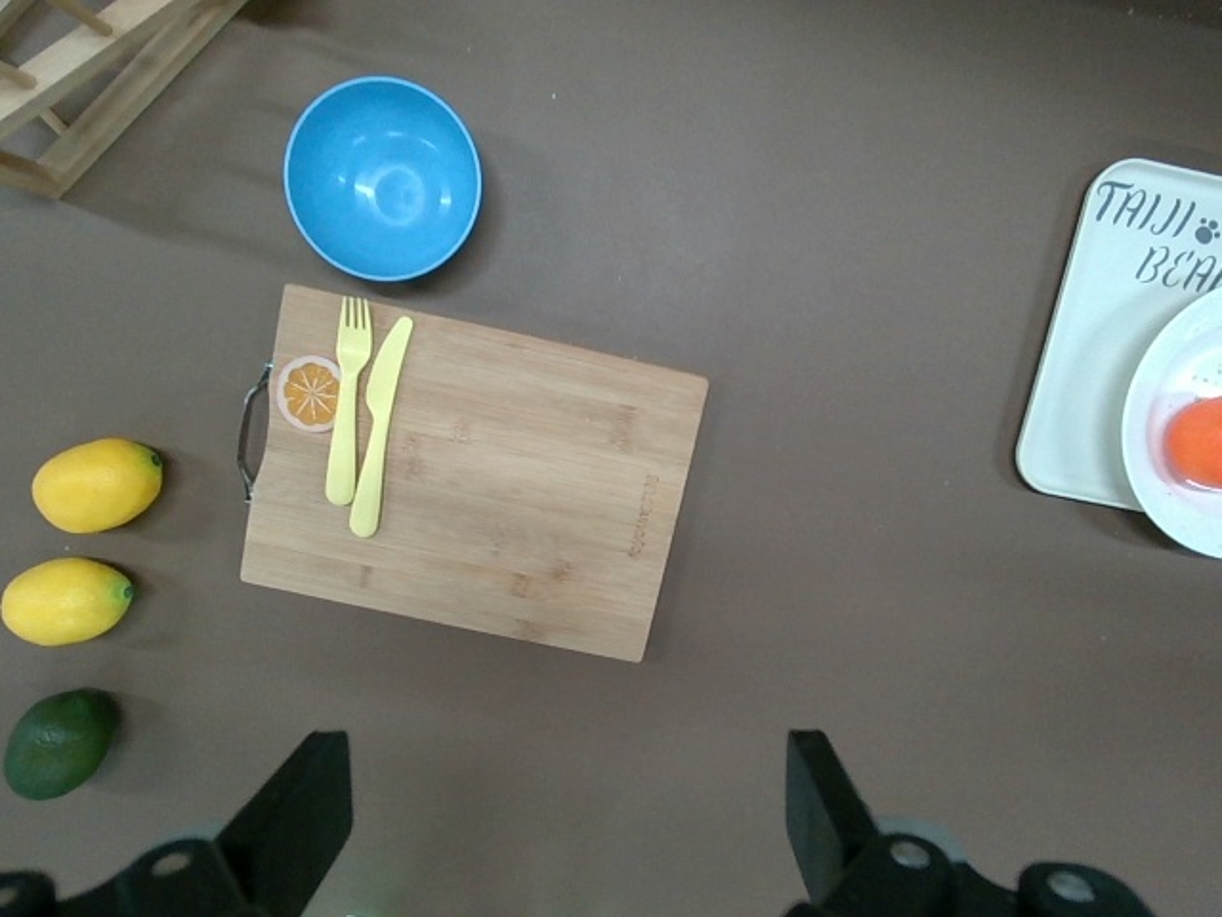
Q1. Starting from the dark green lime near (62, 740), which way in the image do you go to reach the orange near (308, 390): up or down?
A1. up

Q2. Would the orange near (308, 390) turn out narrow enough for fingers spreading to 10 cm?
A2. yep

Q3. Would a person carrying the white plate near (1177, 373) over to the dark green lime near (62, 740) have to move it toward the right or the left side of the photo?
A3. left

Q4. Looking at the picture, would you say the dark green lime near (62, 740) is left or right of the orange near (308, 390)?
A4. left

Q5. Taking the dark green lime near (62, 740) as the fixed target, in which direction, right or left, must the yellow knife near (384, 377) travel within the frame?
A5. left

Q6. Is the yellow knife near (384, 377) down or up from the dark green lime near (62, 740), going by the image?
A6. up

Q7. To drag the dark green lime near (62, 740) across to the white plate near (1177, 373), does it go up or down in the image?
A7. up

